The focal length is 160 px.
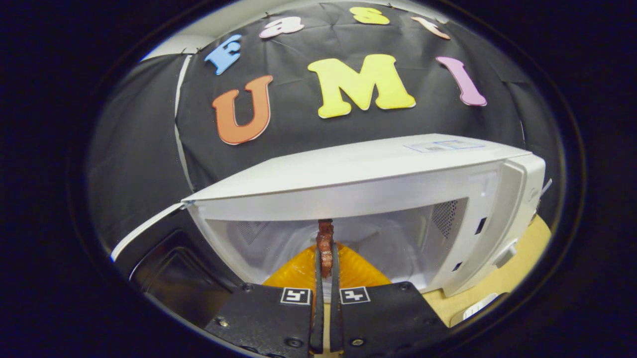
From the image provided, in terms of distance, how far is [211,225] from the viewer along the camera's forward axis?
143 millimetres

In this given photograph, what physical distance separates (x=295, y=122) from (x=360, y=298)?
1.864 ft

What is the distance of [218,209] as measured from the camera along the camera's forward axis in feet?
0.41

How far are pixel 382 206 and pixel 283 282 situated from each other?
87 millimetres

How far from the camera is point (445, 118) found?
1.342 ft

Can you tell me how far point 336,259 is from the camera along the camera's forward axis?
0.363 ft

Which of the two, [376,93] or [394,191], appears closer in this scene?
[394,191]

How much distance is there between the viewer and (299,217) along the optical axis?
0.11 meters

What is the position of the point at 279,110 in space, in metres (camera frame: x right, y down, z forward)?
(-0.147, -0.301, 0.516)

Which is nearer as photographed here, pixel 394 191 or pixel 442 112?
pixel 394 191

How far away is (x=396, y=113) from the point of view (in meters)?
0.46

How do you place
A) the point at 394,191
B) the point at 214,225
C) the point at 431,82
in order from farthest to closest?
the point at 431,82 → the point at 214,225 → the point at 394,191

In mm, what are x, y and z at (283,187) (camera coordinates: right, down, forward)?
(-25, 4, 109)

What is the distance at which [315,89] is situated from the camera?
48.3cm

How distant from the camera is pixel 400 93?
0.43 m

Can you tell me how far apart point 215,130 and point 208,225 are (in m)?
0.66

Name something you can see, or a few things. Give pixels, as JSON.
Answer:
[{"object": "white microwave", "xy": [358, 174]}]
